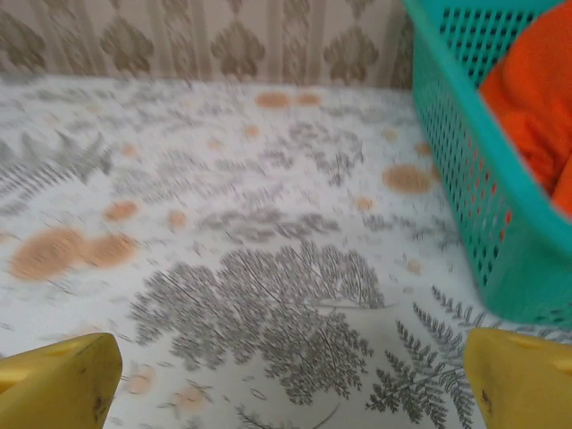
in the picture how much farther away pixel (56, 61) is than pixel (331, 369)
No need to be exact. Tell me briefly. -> That's about 0.27 metres.
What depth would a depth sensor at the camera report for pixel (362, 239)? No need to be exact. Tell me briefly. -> Approximately 0.25 metres.
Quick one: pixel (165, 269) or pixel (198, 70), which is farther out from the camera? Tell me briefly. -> Pixel (198, 70) is the more distant one.
